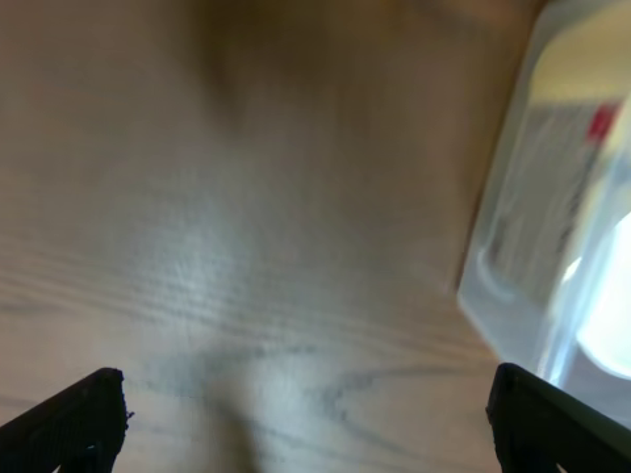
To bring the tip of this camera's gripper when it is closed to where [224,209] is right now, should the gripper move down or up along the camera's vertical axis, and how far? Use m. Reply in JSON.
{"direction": "up", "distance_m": 0.048}

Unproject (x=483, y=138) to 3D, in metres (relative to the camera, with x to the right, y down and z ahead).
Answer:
(0.089, -0.052, 0.230)

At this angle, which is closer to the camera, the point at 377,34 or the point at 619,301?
the point at 619,301

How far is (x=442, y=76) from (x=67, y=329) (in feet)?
0.791

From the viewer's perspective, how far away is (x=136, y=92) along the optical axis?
20.1 centimetres

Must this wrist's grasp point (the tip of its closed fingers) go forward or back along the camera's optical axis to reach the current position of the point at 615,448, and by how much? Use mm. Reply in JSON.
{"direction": "back", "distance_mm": 35}

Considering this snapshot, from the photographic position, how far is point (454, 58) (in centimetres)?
21.5

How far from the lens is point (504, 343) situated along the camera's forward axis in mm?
199

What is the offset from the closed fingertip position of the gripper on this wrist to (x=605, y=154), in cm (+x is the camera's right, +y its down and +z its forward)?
(10.2, -6.2, 5.1)

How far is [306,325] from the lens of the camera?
24.8 centimetres

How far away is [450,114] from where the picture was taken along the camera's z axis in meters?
0.223

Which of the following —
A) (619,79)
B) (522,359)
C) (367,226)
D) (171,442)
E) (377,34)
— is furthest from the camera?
(171,442)

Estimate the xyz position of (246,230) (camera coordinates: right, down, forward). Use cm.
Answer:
(-3.7, -0.3, 22.7)

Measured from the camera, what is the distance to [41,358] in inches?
9.19

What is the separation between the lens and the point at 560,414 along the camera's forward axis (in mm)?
71

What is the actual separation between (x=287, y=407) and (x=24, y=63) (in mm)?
232

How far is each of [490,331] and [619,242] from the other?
0.079m

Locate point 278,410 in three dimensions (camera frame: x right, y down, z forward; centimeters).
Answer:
(-2.3, 10.8, 26.3)

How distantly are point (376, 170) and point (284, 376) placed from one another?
5.24 inches

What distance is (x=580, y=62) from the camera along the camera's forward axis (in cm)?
17.3

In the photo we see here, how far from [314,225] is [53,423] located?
172mm

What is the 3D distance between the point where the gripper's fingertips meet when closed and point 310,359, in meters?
0.165

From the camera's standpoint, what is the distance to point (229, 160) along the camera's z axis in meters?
0.216

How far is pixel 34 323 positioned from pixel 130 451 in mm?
99

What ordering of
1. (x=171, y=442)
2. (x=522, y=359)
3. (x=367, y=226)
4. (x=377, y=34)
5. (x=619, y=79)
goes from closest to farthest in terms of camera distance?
(x=619, y=79) < (x=522, y=359) < (x=377, y=34) < (x=367, y=226) < (x=171, y=442)

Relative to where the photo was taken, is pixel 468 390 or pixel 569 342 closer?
pixel 569 342

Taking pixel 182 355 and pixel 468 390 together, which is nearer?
pixel 182 355
